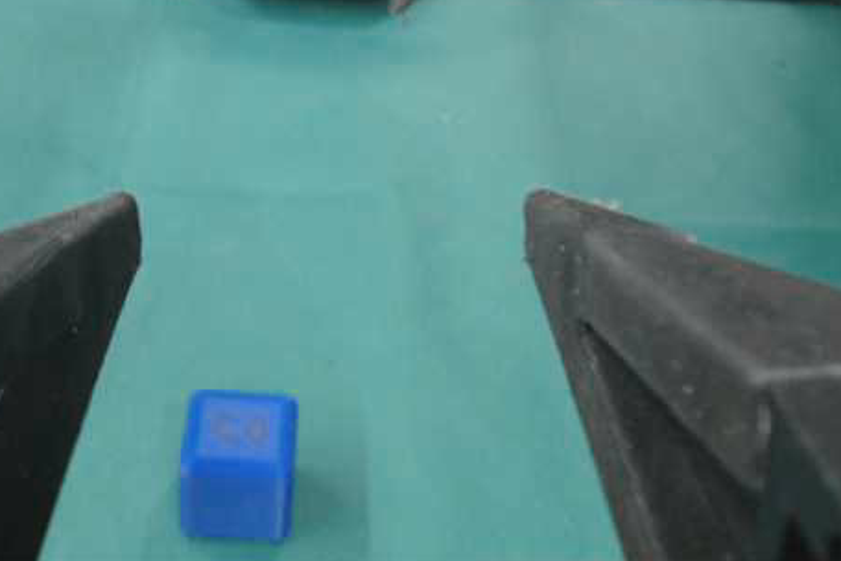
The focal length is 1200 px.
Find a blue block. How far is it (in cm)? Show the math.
Position in the image: (240, 434)
Opposite edges: (233, 537), (242, 393)
Span in pixels = √((242 - 233)² + (537 - 393)²) = 144 px
True span ≈ 5.0 cm
Distance from the camera = focal length · true span / span in pixels = 1200 · 5.0 / 144 = 41.7 cm
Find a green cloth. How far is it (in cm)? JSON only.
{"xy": [331, 161], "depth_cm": 60.6}
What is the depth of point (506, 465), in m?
0.475
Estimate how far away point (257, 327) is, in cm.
51.4
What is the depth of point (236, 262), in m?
0.543
